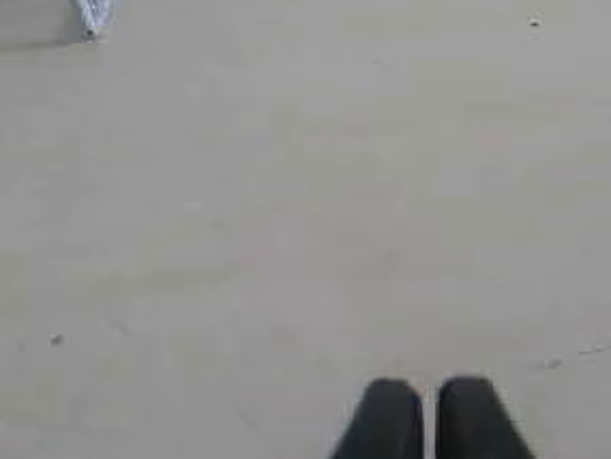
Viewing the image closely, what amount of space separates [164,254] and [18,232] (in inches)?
2.75

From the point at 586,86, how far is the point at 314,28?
0.517 ft

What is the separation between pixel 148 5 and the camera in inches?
24.08

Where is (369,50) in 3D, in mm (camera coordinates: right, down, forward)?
(32, -90, 529)

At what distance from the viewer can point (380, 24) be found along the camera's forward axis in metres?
0.547

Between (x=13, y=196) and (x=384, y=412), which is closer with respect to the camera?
(x=384, y=412)

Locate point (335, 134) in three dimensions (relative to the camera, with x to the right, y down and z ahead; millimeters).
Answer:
(13, -43, 475)

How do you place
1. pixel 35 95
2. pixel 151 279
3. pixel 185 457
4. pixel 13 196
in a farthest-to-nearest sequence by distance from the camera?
pixel 35 95 → pixel 13 196 → pixel 151 279 → pixel 185 457

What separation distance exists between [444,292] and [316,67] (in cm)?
18.3

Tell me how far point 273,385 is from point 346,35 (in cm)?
23.9

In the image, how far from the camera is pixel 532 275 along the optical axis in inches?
14.95

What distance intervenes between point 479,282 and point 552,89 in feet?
0.434

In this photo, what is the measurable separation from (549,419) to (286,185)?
6.64 inches

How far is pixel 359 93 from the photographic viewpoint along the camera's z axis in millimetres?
499

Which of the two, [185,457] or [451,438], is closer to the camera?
[451,438]

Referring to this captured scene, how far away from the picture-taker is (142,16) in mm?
603

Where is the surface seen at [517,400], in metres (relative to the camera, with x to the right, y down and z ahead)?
(0.068, 0.055, 0.337)

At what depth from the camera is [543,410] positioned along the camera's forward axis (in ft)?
1.089

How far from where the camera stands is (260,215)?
439mm

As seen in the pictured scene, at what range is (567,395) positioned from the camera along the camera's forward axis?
33.4cm

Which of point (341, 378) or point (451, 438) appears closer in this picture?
point (451, 438)

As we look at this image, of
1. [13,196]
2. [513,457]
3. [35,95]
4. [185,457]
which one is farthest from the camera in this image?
[35,95]

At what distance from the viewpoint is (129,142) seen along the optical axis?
50.1 cm
